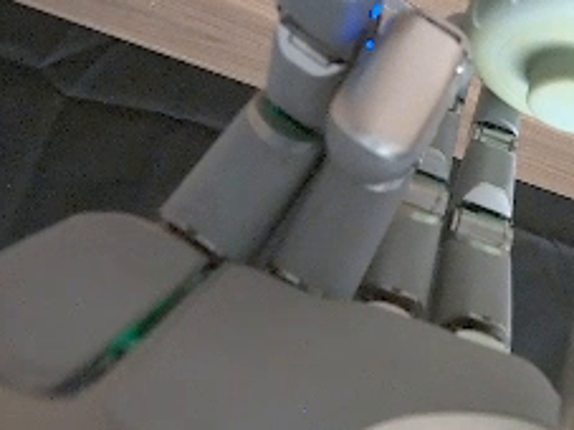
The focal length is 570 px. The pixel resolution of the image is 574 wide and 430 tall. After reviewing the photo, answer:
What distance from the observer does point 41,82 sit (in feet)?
1.893

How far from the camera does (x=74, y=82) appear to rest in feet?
1.900

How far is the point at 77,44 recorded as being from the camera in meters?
0.578

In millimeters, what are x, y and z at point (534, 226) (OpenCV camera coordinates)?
(281, 14, 600)

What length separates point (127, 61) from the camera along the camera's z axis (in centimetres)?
58.2

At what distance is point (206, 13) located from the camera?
0.459 meters

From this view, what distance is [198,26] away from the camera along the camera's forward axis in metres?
0.489

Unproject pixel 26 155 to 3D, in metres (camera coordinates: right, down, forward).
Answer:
(-0.216, -0.051, 0.572)

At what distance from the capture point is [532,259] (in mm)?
596

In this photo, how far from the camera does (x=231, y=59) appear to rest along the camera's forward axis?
1.745ft

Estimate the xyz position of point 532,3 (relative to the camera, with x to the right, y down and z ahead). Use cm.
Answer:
(5.4, -4.4, 11.4)

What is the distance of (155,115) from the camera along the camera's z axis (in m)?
0.580
